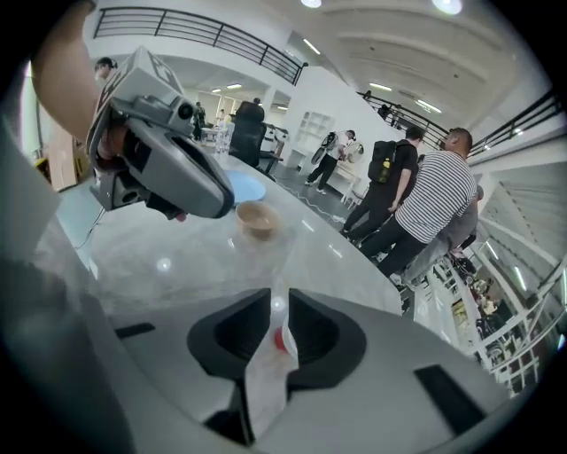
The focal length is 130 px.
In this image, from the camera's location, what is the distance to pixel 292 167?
14.700ft

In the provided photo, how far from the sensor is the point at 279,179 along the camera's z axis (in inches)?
120.73

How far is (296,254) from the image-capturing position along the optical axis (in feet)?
1.107

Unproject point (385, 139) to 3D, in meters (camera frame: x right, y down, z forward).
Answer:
(2.638, -2.122, 2.539)

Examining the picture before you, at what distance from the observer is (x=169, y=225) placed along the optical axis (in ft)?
0.859

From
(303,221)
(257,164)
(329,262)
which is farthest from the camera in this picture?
(257,164)

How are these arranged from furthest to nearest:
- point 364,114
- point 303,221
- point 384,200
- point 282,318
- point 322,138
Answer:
point 322,138
point 364,114
point 384,200
point 303,221
point 282,318

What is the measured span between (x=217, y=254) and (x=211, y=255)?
0.013m

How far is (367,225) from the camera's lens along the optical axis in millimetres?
1588

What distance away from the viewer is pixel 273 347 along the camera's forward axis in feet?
0.550

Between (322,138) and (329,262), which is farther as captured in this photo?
(322,138)

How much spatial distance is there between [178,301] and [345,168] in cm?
416.9

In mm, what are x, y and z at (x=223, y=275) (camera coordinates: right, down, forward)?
(-110, 99, 232)

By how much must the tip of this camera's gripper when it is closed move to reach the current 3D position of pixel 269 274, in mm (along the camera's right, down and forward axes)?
(-19, 55, 163)

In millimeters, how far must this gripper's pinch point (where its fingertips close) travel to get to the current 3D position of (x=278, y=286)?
165

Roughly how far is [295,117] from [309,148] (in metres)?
1.354

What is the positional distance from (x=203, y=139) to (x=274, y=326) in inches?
212.17

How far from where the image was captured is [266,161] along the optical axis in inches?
156.30

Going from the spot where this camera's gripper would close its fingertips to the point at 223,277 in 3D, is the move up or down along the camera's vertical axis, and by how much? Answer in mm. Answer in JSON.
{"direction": "down", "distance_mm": 50}

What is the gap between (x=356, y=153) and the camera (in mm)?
3142

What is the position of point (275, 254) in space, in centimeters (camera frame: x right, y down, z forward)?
(-1.7, 7.5, 31.7)

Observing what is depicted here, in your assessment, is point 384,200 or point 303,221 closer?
point 303,221

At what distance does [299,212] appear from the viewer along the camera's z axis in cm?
51.5

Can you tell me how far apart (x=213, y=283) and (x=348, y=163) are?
162.08 inches

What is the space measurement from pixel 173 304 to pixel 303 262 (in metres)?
0.286

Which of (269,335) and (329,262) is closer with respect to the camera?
(269,335)

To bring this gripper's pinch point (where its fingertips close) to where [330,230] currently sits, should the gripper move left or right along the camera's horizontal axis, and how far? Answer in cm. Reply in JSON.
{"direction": "right", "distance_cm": 19.1}
